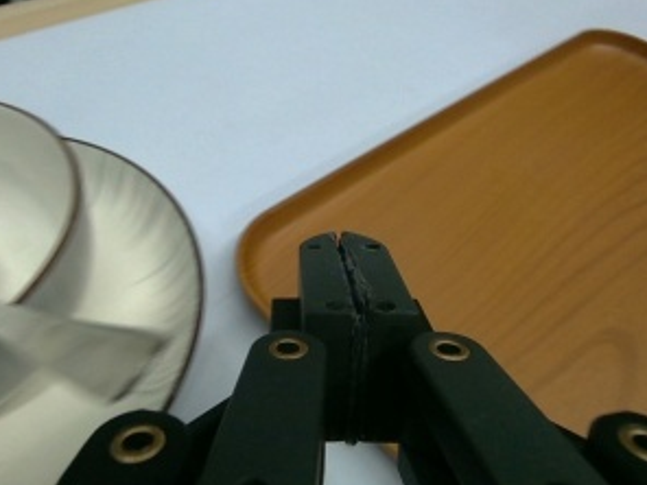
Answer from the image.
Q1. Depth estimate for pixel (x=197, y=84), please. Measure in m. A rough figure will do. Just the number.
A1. 0.30

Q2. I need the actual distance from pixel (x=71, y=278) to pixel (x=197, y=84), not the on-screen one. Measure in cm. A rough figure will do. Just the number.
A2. 21

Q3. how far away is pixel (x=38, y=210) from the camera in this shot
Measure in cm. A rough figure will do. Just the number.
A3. 16

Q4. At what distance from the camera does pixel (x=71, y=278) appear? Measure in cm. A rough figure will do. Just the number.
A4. 13

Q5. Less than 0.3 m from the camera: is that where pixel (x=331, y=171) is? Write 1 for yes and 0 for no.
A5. 1

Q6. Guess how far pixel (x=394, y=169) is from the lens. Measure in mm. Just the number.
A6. 265

